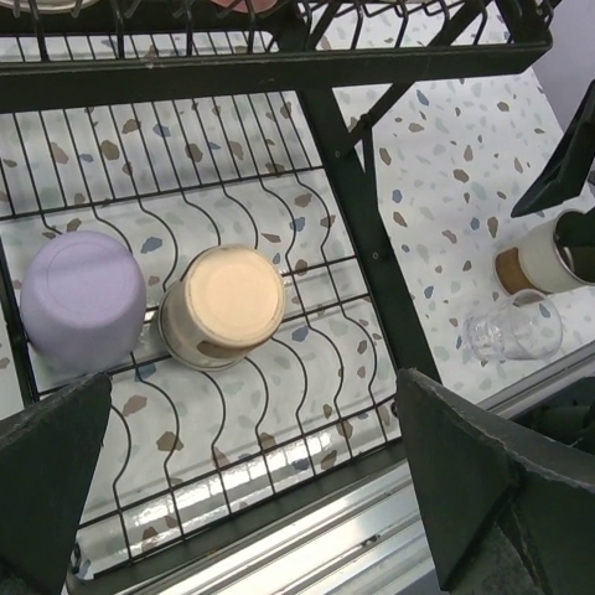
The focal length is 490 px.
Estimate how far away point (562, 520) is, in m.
0.065
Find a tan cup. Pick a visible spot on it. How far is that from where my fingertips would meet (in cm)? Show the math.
Where the fingertips would meet: at (253, 381), depth ≈ 14.8 cm
Tan cup: at (221, 310), depth ≈ 28.8 cm
Forward = object depth - fingertip depth = 28.8 - 14.8 = 14.0 cm
Right of the fingertips ≈ -2.7 cm
Down from the fingertips ≈ -1.9 cm
Distance = √(forward² + right² + down²) = √(14.0² + (-2.7)² + (-1.9)²) = 14.4 cm
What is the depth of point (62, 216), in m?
0.375
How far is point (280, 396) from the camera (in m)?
0.400
